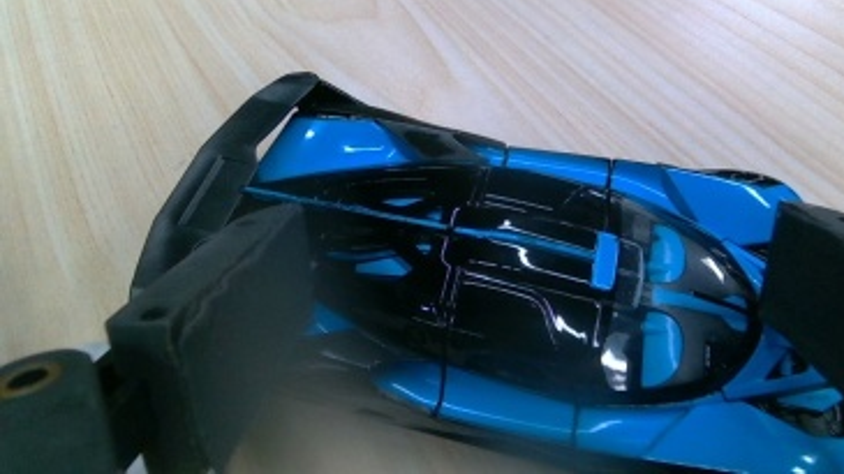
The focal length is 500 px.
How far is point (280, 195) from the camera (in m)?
0.11
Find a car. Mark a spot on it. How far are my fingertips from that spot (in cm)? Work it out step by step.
Where the fingertips would meet: at (528, 234), depth ≈ 11.2 cm
Car: at (546, 273), depth ≈ 8.9 cm
Ahead = object depth - fingertip depth = 8.9 - 11.2 = -2.3 cm
Right of the fingertips ≈ 0.1 cm
Down from the fingertips ≈ 0.5 cm
Straight-line distance = √(ahead² + right² + down²) = √((-2.3)² + 0.1² + 0.5²) = 2.4 cm
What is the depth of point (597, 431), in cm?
8.5
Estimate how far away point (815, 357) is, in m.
0.08
